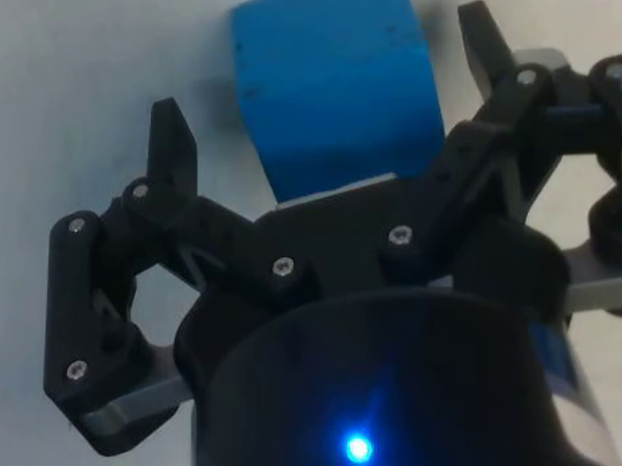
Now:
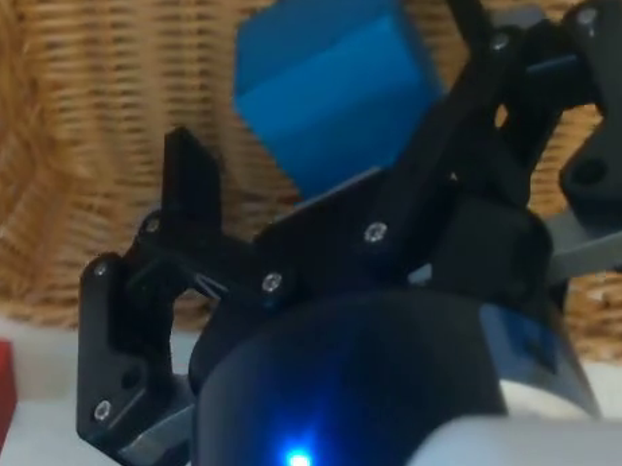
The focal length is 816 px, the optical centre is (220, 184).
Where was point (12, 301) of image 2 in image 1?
out of view
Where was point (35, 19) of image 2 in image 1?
out of view
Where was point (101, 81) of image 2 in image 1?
out of view
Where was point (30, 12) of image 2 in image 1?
out of view
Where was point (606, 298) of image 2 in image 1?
out of view
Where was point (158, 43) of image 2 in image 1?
out of view
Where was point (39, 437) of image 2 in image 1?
out of view
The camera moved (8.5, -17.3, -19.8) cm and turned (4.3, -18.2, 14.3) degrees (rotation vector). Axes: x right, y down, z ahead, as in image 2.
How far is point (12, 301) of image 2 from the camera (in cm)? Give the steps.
Match in image 1: out of view, so can't triangulate
Depth ≈ 31.0 cm
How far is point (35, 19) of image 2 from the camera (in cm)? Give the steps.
Match in image 1: out of view, so can't triangulate
Depth ≈ 28.4 cm
